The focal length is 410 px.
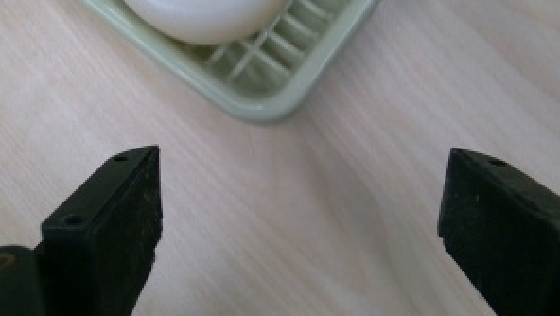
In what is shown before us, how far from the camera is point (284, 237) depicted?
0.180 meters

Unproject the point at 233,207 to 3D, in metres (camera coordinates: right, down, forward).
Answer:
(-0.020, 0.021, 0.178)

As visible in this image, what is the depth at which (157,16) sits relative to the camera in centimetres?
12.2

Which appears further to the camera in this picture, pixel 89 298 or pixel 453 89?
pixel 453 89

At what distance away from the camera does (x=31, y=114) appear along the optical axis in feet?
0.567

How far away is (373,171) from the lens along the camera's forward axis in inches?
6.92

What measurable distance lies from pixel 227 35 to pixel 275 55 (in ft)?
0.126

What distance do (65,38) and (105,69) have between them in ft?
0.070

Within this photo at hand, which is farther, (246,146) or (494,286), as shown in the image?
(246,146)

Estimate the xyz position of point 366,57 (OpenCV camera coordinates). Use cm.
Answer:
(3.5, -4.2, 17.0)

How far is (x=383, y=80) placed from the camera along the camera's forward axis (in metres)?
0.171

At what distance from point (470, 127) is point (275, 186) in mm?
85

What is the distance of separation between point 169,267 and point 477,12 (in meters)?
0.169

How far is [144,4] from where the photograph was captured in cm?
12.1

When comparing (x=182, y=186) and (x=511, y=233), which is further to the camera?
(x=182, y=186)

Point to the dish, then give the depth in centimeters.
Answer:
(305,63), 14.1 centimeters

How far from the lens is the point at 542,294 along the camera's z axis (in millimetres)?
70

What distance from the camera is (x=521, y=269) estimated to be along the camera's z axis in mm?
75
